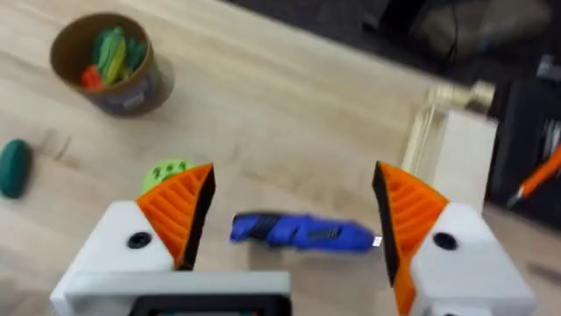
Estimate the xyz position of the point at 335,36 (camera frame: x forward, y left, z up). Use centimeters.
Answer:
(153.8, -24.4, 55.9)

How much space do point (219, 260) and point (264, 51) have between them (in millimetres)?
375

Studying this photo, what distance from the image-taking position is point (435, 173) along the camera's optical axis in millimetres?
476

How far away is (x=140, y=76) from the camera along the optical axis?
18.30 inches

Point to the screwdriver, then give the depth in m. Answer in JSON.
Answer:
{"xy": [301, 233], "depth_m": 0.446}

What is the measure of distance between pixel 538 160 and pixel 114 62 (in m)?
0.643

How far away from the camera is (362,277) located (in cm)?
46.8

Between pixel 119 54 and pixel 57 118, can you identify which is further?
pixel 57 118

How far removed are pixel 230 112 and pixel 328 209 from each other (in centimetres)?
22.9

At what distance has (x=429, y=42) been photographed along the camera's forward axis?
1.454 m

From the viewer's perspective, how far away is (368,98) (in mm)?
575

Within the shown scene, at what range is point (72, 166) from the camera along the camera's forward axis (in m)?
0.503

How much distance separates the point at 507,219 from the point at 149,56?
607mm

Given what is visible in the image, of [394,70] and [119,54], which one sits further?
[394,70]

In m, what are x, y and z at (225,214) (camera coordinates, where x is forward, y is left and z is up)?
(0.490, 0.090, -0.094)

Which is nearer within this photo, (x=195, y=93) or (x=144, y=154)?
(x=144, y=154)

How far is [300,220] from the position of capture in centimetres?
45.9

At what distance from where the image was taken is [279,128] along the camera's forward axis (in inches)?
21.42
